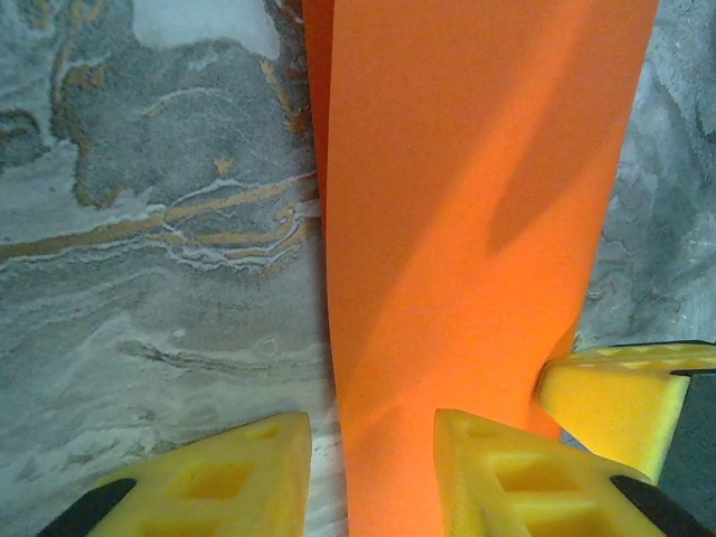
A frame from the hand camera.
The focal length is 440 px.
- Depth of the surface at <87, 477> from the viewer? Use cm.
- 7.0 cm or so.
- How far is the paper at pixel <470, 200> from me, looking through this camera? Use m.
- I'd say 0.101 m.
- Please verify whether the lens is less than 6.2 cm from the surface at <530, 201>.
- No
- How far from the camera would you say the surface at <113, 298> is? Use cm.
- 6.6 cm or so.
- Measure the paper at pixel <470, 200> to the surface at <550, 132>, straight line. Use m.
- Around 0.032 m, point to point.
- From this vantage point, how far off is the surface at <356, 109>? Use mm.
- The depth is 79 mm.
